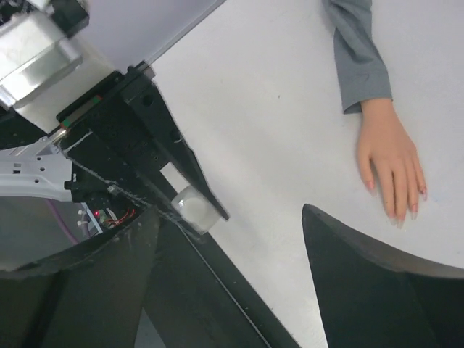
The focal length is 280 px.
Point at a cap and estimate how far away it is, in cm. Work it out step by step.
Position in the image: (193, 207)
Opposite edges: (179, 193), (212, 226)
Apparent span = sqrt((212 - 179)^2 + (226 - 193)^2) = 47 px
Physical span: about 3.5 cm
Depth = focal length * physical span / apparent span = 280 * 3.5 / 47 = 20.9 cm
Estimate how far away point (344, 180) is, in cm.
47.1
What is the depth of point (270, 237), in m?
0.469
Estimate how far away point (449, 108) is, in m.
0.470
